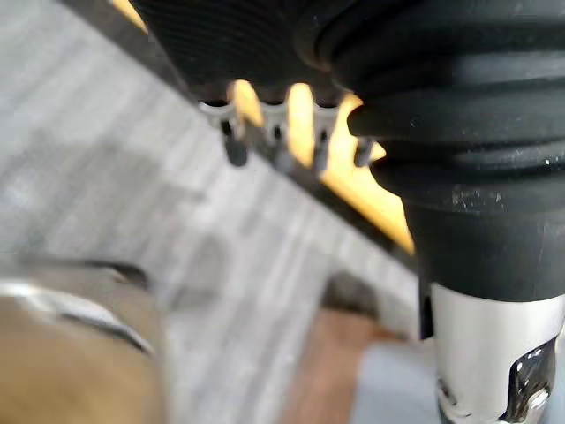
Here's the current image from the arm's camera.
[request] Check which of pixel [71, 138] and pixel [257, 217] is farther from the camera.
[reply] pixel [257, 217]
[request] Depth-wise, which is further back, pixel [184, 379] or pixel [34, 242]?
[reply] pixel [184, 379]
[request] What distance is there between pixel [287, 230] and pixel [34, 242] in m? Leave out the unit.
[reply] 0.447
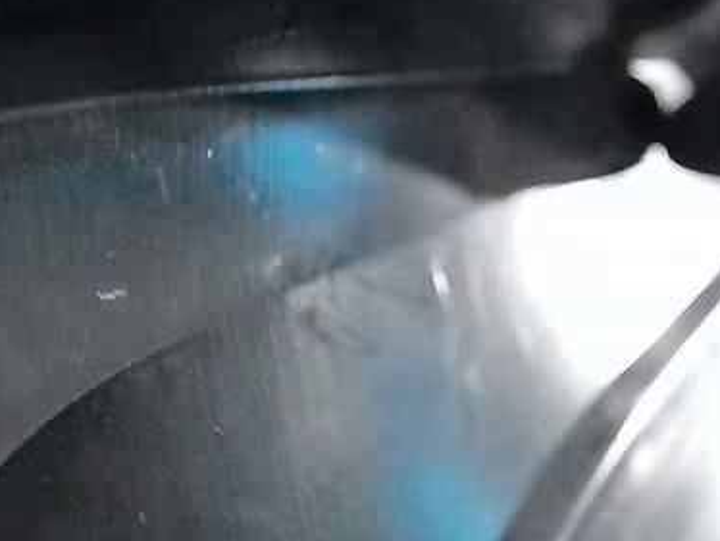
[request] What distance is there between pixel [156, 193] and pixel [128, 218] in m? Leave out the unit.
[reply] 0.005
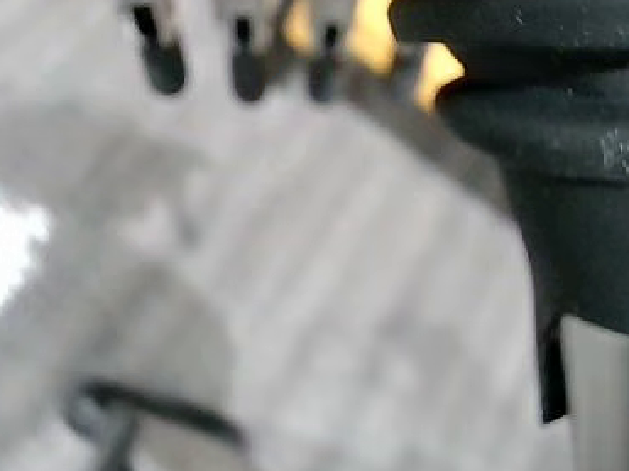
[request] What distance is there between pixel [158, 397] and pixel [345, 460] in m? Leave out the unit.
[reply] 0.209
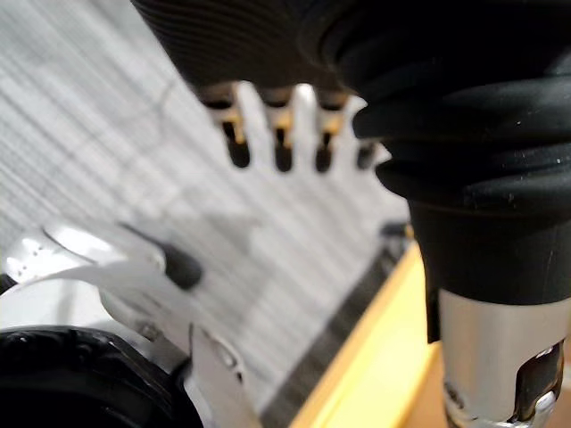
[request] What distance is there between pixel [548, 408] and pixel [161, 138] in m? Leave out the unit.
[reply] 0.613
